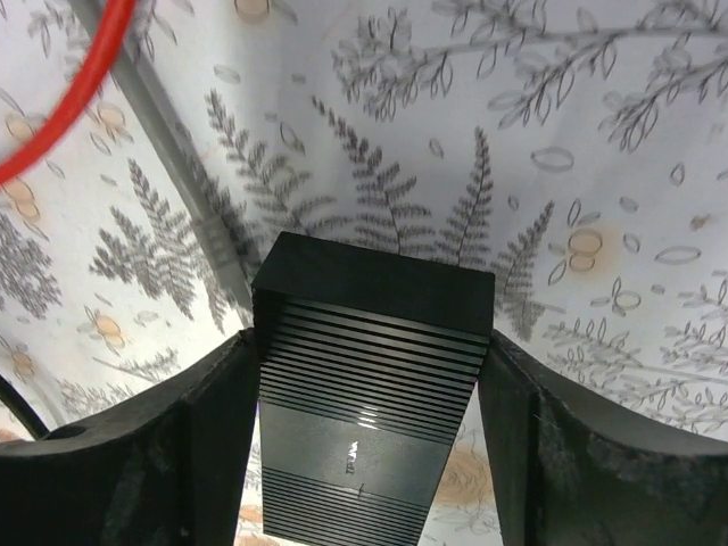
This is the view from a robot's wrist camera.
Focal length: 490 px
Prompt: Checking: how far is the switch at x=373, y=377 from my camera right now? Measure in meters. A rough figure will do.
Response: 0.14

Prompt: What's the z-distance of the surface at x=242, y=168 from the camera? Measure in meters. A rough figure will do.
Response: 0.14

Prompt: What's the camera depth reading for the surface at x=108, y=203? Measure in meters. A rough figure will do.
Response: 0.16

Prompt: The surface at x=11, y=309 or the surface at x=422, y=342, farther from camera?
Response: surface at x=11, y=309

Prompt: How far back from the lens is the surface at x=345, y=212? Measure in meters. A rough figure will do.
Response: 0.15

